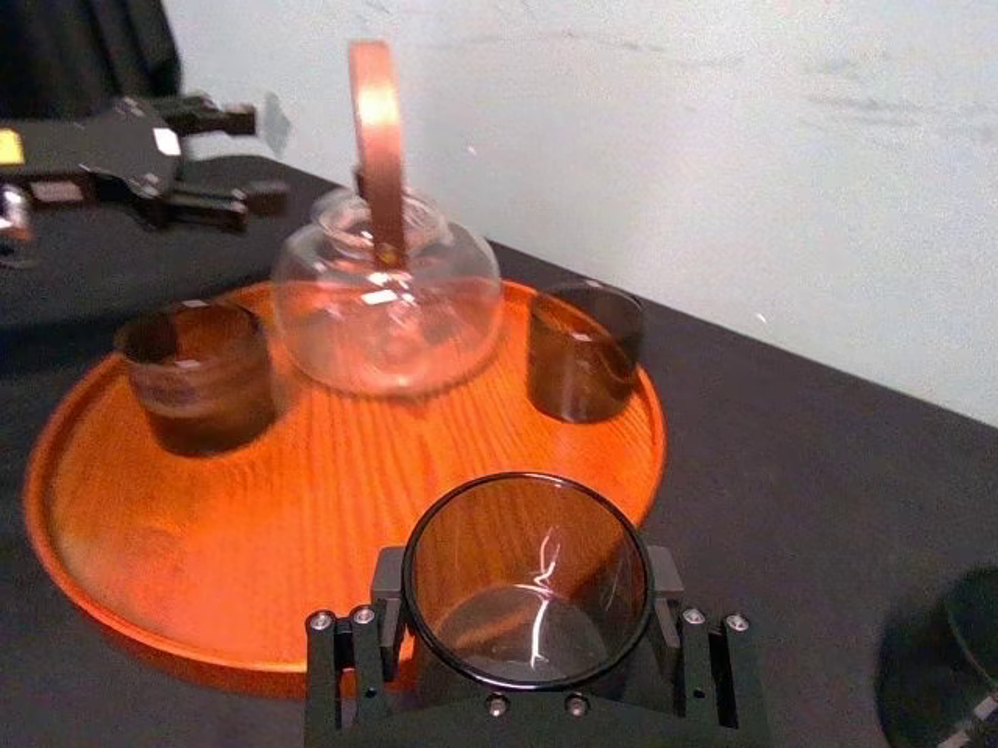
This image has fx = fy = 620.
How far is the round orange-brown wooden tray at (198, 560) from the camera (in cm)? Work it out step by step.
Physical span ≈ 28.7 cm
Opposite edges: (39, 555), (664, 439)
Apparent span = √((664 − 39)² + (555 − 439)²) = 636 px
Depth = focal length × physical span ÷ apparent span = 620 × 28.7 ÷ 636 = 28.0 cm
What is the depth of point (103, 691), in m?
0.222
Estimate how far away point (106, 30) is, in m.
0.814
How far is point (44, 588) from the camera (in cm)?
25.8
